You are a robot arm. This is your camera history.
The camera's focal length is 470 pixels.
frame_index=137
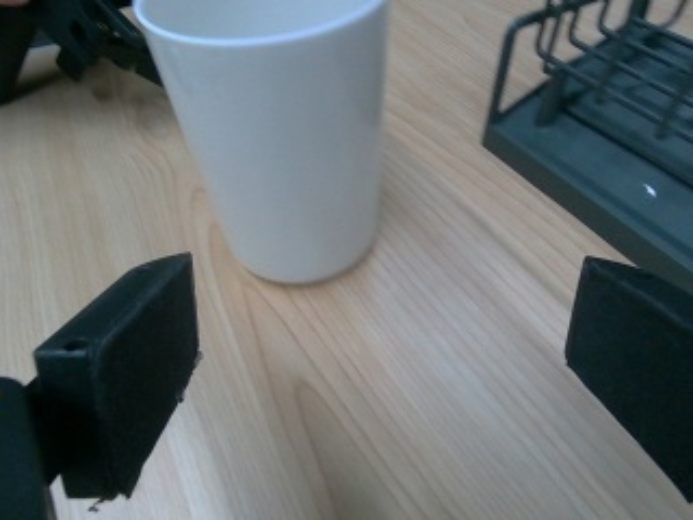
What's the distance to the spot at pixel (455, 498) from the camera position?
about 0.14 m

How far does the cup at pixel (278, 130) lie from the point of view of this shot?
about 0.13 m

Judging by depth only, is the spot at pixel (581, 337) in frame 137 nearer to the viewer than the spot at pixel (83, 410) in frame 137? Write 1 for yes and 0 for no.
0

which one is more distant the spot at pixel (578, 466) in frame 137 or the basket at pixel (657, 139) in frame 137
the basket at pixel (657, 139) in frame 137

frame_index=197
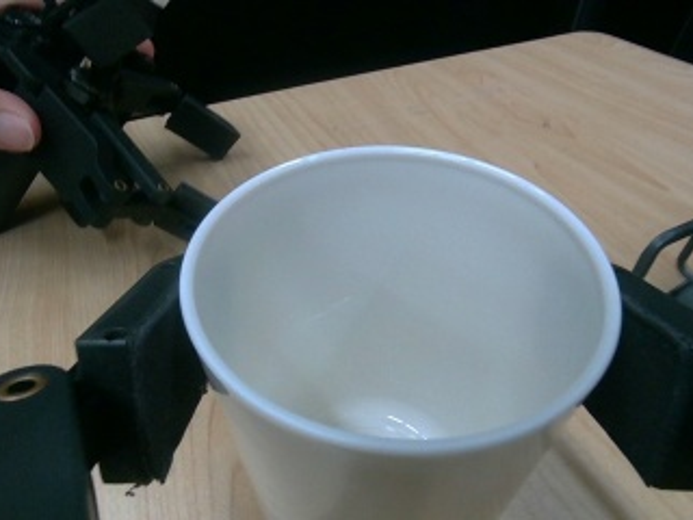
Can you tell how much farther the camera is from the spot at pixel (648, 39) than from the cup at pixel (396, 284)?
about 1.16 m

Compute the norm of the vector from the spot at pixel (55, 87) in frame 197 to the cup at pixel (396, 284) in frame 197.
about 0.16 m

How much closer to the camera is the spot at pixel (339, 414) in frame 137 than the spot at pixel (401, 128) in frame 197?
0.18 m

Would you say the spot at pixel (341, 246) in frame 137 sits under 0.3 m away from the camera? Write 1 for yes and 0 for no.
1

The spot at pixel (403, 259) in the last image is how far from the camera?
about 0.12 m

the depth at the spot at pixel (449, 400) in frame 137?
about 0.16 m

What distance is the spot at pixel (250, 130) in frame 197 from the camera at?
about 0.33 m

